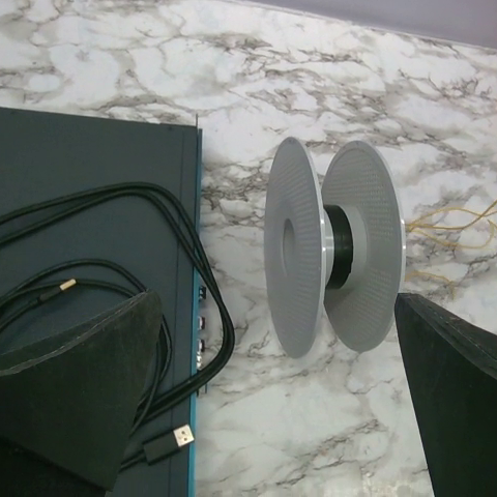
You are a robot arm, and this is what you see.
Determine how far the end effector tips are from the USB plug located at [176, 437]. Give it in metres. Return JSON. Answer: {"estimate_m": 0.259}
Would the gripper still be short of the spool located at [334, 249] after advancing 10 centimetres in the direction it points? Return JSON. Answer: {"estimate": true}
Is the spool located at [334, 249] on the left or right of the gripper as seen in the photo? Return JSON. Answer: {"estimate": "right"}
